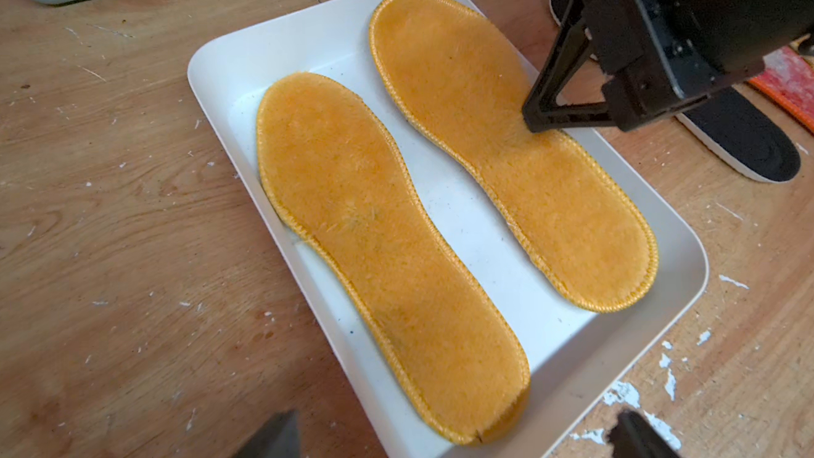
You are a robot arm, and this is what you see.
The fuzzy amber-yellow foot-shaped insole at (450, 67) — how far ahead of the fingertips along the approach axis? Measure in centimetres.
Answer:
about 23 cm
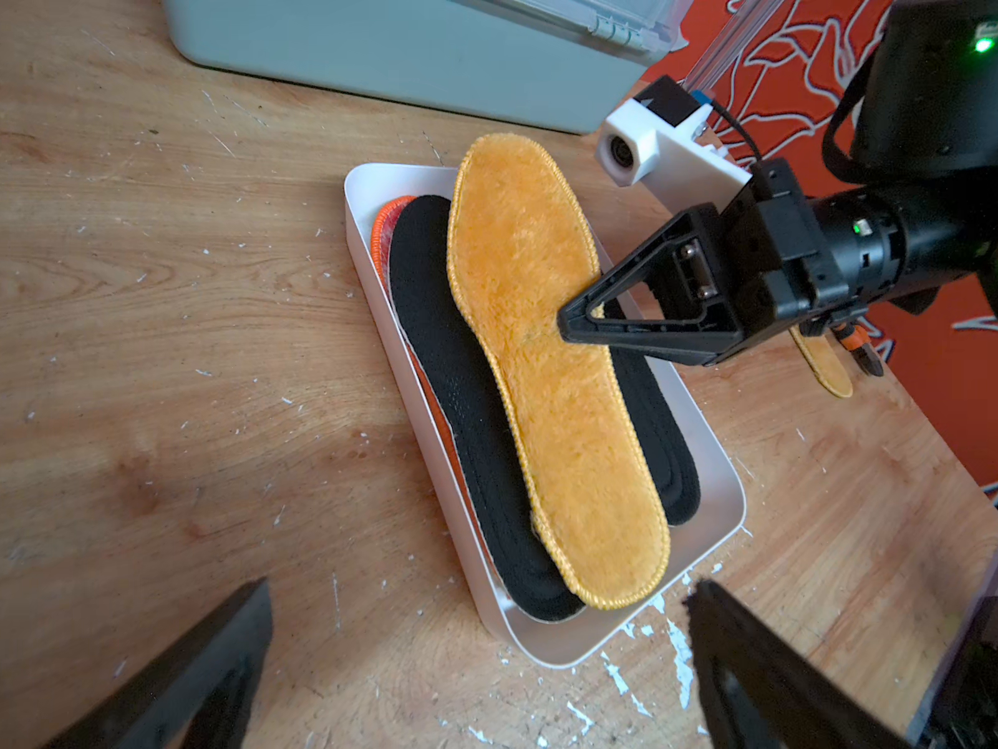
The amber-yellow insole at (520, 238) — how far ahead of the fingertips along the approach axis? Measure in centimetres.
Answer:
about 17 cm
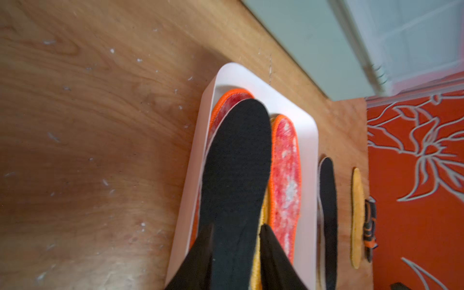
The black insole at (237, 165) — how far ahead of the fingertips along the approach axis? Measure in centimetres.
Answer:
about 6 cm
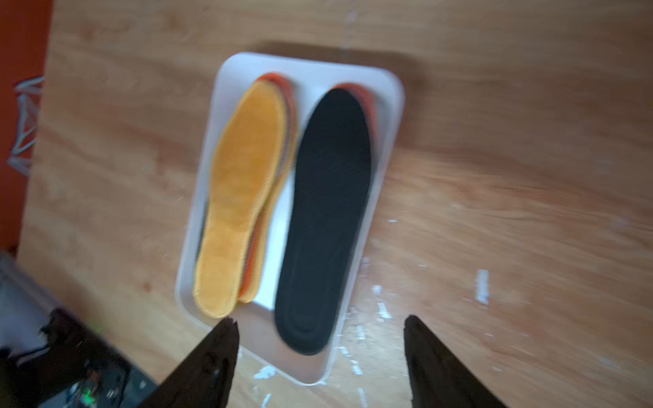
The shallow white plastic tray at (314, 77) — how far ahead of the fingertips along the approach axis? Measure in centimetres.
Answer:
about 19 cm
